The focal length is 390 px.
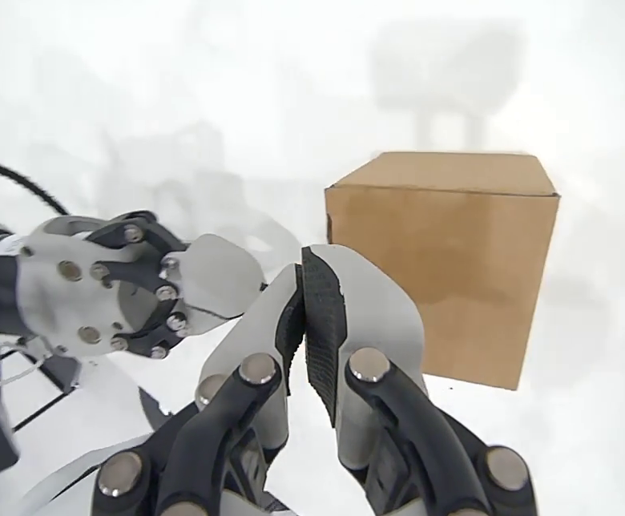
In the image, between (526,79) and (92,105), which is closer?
(526,79)

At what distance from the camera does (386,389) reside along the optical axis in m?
0.071

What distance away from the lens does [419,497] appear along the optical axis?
2.42 inches

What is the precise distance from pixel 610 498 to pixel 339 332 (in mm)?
278

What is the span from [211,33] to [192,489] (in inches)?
9.71

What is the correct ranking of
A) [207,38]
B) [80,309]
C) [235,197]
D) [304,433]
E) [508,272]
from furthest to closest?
[304,433], [235,197], [207,38], [80,309], [508,272]

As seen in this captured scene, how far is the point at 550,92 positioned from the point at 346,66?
0.102 m

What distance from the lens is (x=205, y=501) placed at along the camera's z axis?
5.9 cm

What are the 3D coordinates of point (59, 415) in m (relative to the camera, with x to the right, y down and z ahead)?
(-1.295, 0.806, 1.938)

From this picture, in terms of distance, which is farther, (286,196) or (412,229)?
(286,196)

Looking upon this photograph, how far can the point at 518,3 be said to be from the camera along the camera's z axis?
0.539ft

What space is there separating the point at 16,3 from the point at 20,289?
0.793 ft

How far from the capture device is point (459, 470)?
0.060 m

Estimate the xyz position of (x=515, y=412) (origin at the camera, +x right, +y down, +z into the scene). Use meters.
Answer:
(0.131, 0.102, 0.236)

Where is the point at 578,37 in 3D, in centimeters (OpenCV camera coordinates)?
(11.5, -9.7, 15.9)

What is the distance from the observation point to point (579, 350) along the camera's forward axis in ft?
0.671

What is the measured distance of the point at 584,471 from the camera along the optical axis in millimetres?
229

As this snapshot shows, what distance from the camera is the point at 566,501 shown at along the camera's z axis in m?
0.242

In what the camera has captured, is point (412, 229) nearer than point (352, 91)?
Yes

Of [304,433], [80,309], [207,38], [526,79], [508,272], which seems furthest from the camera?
[304,433]

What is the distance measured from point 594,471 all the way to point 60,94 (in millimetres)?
469

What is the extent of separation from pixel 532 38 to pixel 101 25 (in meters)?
0.267

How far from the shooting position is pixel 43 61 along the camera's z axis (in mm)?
299
